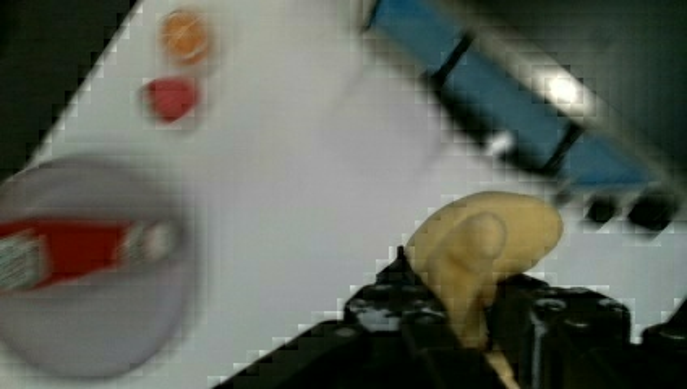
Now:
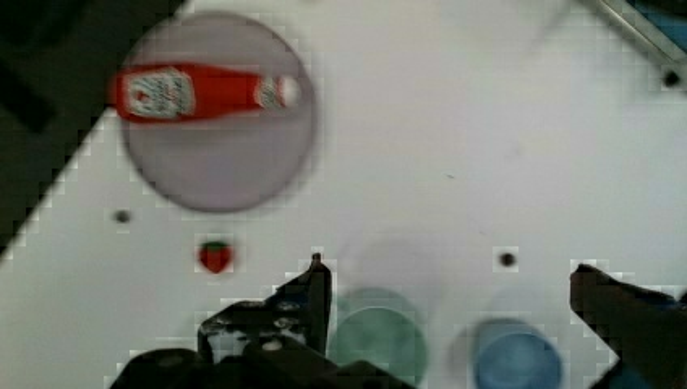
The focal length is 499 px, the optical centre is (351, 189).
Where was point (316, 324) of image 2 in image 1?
on the gripper
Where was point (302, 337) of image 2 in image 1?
on the gripper
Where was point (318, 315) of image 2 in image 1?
on the gripper
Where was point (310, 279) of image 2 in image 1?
on the gripper
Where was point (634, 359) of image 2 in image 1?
on the gripper
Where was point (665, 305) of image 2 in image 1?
on the gripper
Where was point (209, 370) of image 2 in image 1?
on the gripper
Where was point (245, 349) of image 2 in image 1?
on the gripper
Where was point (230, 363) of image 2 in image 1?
on the gripper
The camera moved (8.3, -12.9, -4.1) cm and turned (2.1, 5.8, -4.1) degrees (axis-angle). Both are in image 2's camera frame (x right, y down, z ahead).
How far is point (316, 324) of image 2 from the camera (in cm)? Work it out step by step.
In image 1: it moves with the camera, so can't triangulate
Depth ≈ 11.7 cm
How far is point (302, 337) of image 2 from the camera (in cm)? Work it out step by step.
In image 1: it moves with the camera, so can't triangulate
Depth ≈ 11.0 cm
